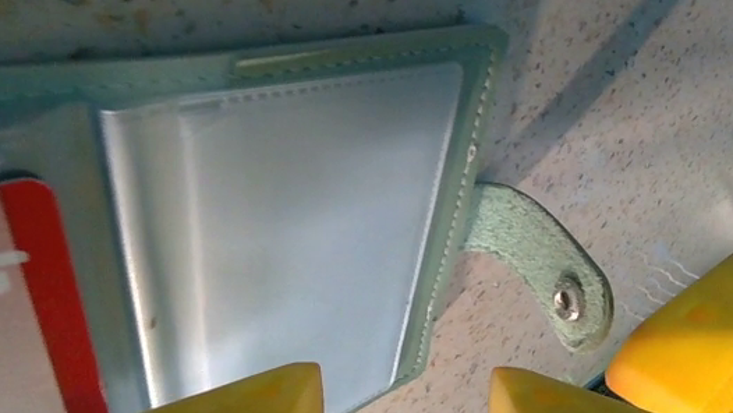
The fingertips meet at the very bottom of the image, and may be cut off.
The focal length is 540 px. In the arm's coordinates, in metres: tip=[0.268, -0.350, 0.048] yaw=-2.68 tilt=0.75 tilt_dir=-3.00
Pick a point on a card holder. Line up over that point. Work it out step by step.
Card holder: at (289, 211)
Going straight down, the gripper lands at: (315, 299)
Offset right in the picture ≈ -0.002 m
Offset up in the picture ≈ 0.025 m
Picture right, in the arm's axes = (cos(yaw), sin(yaw)) = (cos(-2.68), sin(-2.68)) = (-0.895, -0.445)
Picture up, in the arm's axes = (-sin(yaw), cos(yaw)) = (0.445, -0.895)
Move = offset right × picture right + offset up × picture up = -0.002 × (-0.895, -0.445) + 0.025 × (0.445, -0.895) = (0.013, -0.021) m
New position = tip + move = (0.268, -0.350) + (0.013, -0.021) = (0.281, -0.371) m
Distance to move = √(0.013² + (-0.021)²) = 0.025 m
Lined up to begin with (within 0.02 m)? 0.025 ≥ 0.02, so no
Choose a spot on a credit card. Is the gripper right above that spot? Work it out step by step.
Credit card: at (16, 323)
Going straight down, the gripper lands at: (315, 299)
Offset right in the picture ≈ -0.042 m
Offset up in the picture ≈ 0.032 m (measured in the arm's xy plane; from this camera angle, the point appears below the landing spot)
Picture right, in the arm's axes = (cos(yaw), sin(yaw)) = (cos(-2.68), sin(-2.68)) = (-0.895, -0.445)
Picture up, in the arm's axes = (-sin(yaw), cos(yaw)) = (0.445, -0.895)
Move = offset right × picture right + offset up × picture up = -0.042 × (-0.895, -0.445) + 0.032 × (0.445, -0.895) = (0.052, -0.010) m
New position = tip + move = (0.268, -0.350) + (0.052, -0.010) = (0.320, -0.360) m
Distance to move = √(0.052² + (-0.010)²) = 0.053 m
Lined up (within 0.02 m)? 0.053 ≥ 0.02, so no
